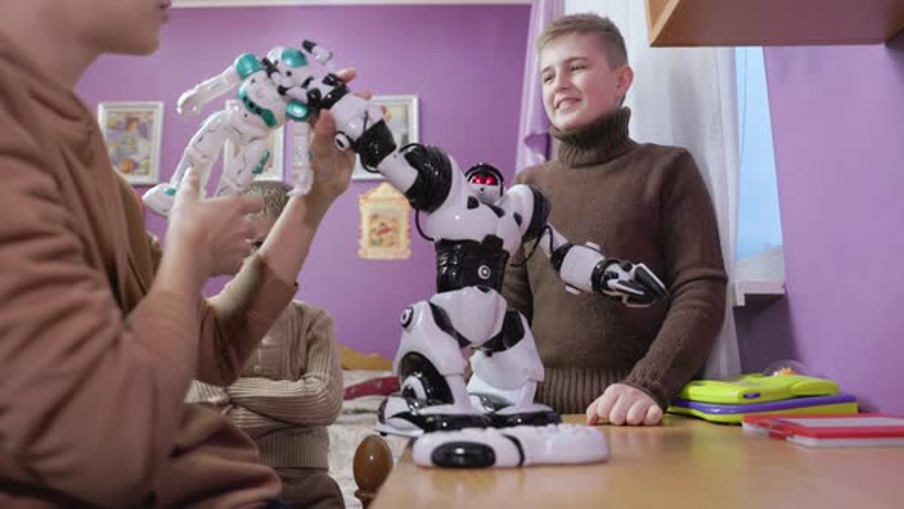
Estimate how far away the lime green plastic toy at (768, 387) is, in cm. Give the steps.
Edges: (682, 389), (839, 388)
Actual span ≈ 21.0 cm
Span in the image = √((839 - 682)² + (389 - 388)²) = 157 px
Focal length ≈ 730 px
Distance from the camera = focal length × actual span / span in the image = 730 × 21.0 / 157 = 97.6 cm
